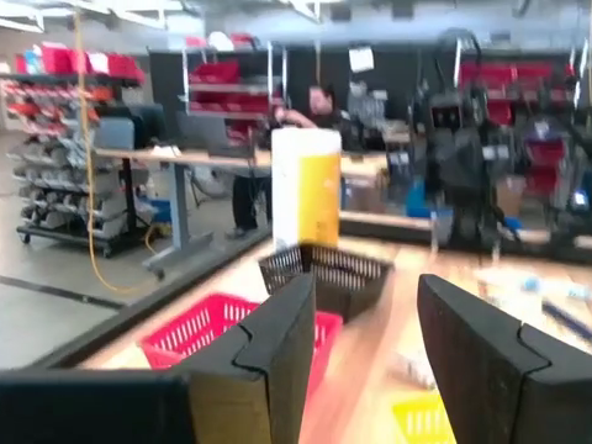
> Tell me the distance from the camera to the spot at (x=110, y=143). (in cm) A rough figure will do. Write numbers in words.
Two hundred sixty-one centimetres.
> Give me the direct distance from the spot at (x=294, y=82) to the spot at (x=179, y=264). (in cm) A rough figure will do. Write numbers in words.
Two hundred thirty-one centimetres.
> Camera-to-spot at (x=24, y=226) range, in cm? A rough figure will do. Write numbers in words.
Three hundred twenty centimetres.
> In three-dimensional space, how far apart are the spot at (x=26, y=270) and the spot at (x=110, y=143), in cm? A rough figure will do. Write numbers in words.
One hundred one centimetres.
